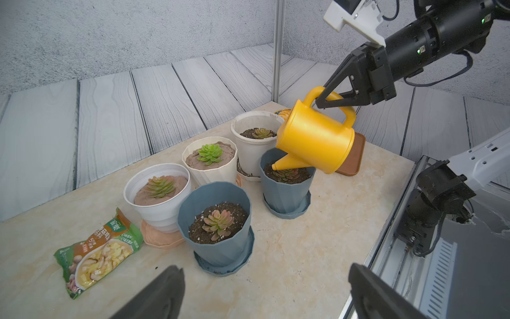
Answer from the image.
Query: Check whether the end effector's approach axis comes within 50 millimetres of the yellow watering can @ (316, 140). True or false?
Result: False
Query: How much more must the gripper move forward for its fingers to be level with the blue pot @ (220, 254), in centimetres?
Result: I'd say 16 centimetres.
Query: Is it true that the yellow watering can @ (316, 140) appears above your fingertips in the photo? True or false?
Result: True.
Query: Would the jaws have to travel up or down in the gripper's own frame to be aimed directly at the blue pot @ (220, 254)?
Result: In the end effector's frame, pointing straight at the blue pot @ (220, 254) requires the gripper to move down.
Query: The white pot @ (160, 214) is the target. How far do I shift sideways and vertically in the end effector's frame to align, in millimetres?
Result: Move the gripper 204 millimetres to the left and 151 millimetres down.
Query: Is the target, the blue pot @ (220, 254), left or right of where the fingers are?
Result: It's left for the blue pot @ (220, 254).
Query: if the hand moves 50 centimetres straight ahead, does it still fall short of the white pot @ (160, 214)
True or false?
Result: False
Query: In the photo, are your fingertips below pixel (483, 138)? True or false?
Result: True.
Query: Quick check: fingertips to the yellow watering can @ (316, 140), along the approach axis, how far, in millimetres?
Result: It's 233 millimetres.
